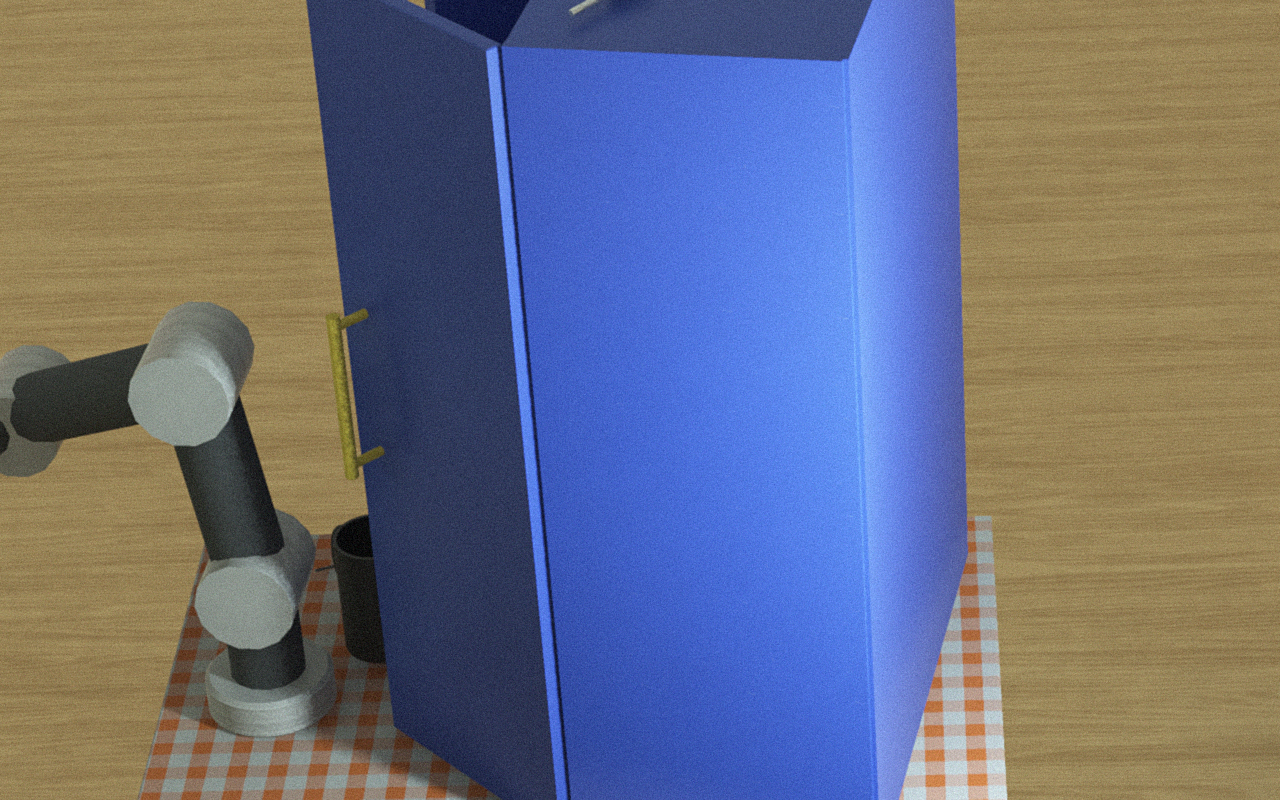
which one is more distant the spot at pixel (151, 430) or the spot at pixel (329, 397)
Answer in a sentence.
It's the spot at pixel (329, 397).
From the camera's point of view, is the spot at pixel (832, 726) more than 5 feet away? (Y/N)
Y
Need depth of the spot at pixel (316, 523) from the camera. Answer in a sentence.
It's 17.0 feet away.
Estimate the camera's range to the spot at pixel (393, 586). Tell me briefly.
10.0 feet, roughly.
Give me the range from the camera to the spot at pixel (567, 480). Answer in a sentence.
It's 9.3 feet away.
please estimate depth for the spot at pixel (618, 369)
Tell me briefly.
Roughly 9.1 feet.
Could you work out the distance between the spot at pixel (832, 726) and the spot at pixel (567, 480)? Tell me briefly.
Roughly 0.9 feet in a straight line.
